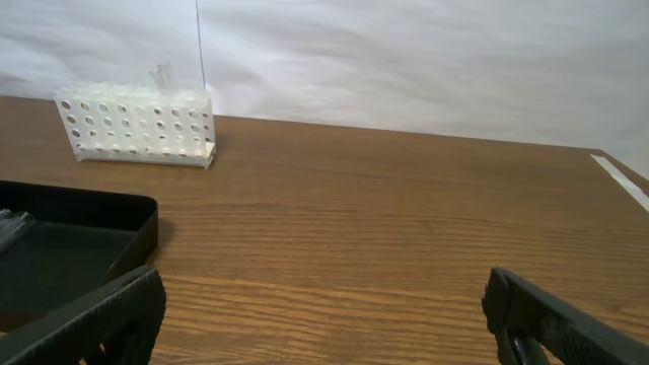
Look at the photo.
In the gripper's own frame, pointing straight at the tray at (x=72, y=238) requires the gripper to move down.
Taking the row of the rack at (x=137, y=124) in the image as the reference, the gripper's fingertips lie below it.
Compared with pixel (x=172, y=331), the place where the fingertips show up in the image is higher.
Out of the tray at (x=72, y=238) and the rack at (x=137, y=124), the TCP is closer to the tray.
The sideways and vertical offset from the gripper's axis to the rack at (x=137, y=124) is 9.7 inches left and 2.3 inches down.
